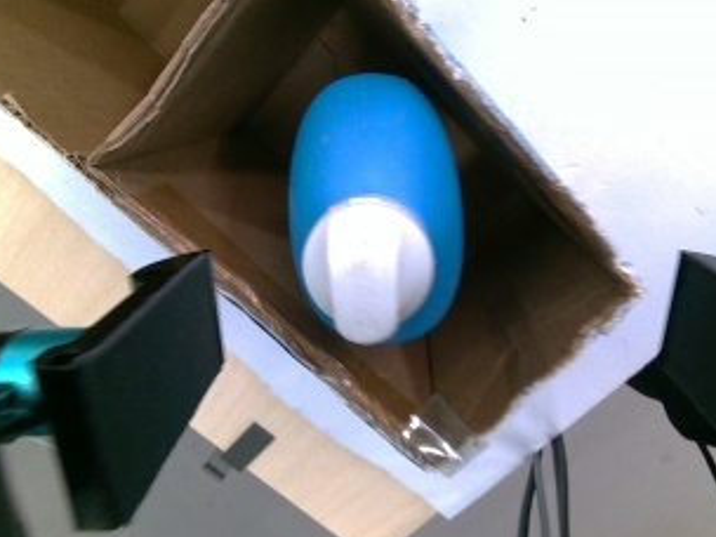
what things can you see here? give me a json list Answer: ["bottle", "cardboard box with compartments", "gripper fingers", "clear tape", "cables"]
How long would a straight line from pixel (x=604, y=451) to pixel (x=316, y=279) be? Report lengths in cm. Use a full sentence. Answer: Between pixel (x=604, y=451) and pixel (x=316, y=279), the distance is 125.6 cm.
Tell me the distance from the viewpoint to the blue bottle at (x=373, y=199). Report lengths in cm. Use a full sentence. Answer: In camera coordinates, the blue bottle at (x=373, y=199) has a depth of 13.0 cm.
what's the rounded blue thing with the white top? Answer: a blue bottle
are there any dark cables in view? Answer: yes, there are some dark cables near the bottom.
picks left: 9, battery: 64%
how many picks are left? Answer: there are 9 picks left.
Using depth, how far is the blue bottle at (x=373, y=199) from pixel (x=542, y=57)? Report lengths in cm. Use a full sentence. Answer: The actual distance between the blue bottle at (x=373, y=199) and pixel (x=542, y=57) is close to 21.4 cm.
